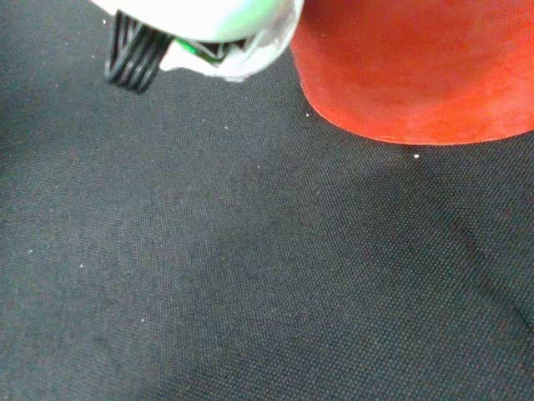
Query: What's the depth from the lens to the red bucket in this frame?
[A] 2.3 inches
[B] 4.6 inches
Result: B
